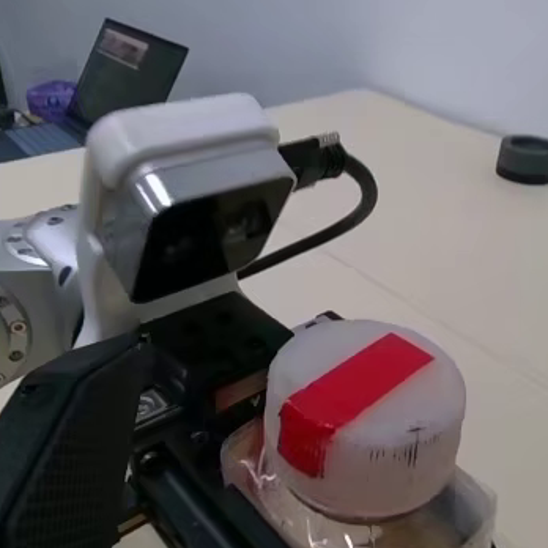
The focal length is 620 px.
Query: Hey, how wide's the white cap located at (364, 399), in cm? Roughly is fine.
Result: 4 cm
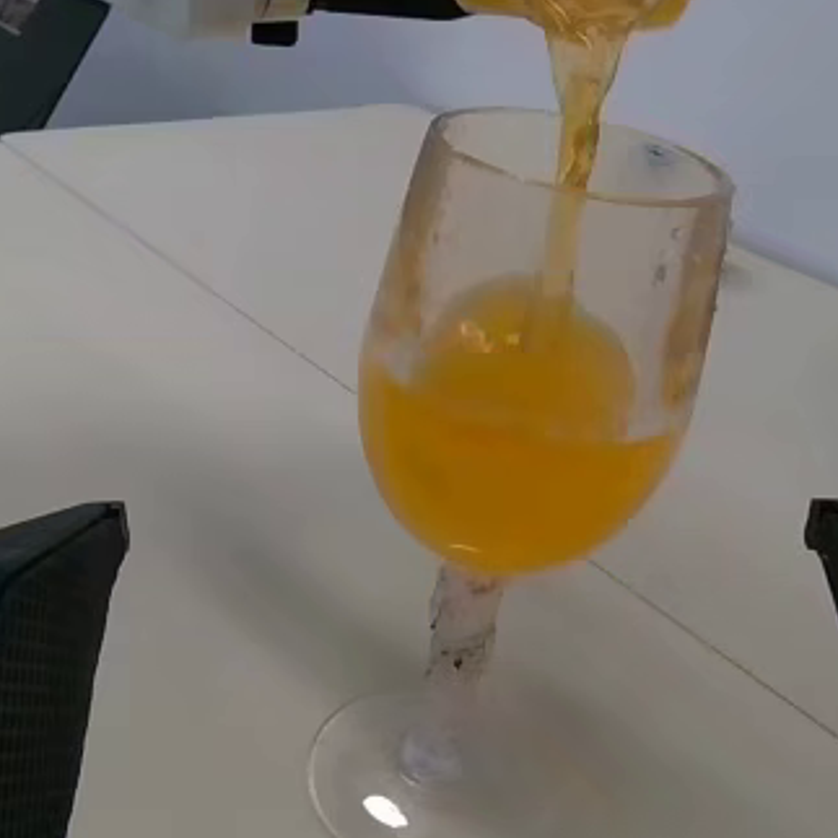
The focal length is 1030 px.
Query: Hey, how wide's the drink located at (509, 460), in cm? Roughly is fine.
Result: 6 cm
